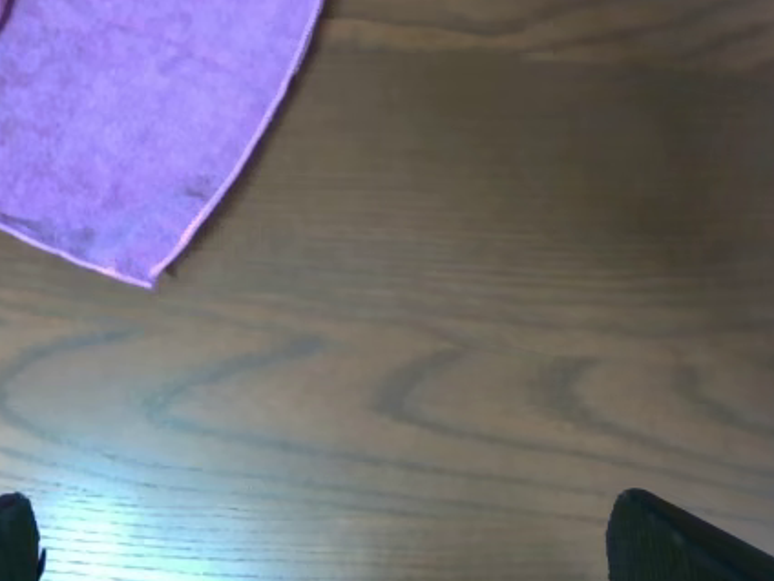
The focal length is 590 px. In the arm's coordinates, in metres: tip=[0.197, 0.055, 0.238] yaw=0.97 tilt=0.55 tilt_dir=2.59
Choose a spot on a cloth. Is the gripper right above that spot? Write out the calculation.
Cloth: pixel (70, 110)
Where the gripper would land: (328, 432)
Offset right in the picture ≈ -0.159 m
Offset up in the picture ≈ 0.194 m
Picture right, in the arm's axes = (cos(yaw), sin(yaw)) = (cos(0.97), sin(0.97)) = (0.565, 0.825)
Picture up, in the arm's axes = (-sin(yaw), cos(yaw)) = (-0.825, 0.565)
Move = offset right × picture right + offset up × picture up = -0.159 × (0.565, 0.825) + 0.194 × (-0.825, 0.565) = (-0.250, -0.022) m
Target = tip + move = (0.197, 0.055) + (-0.250, -0.022) = (-0.053, 0.033) m
Length of the move = √((-0.250)² + (-0.022)²) = 0.251 m
Lined up (within 0.02 m)? 0.251 ≥ 0.02, so no
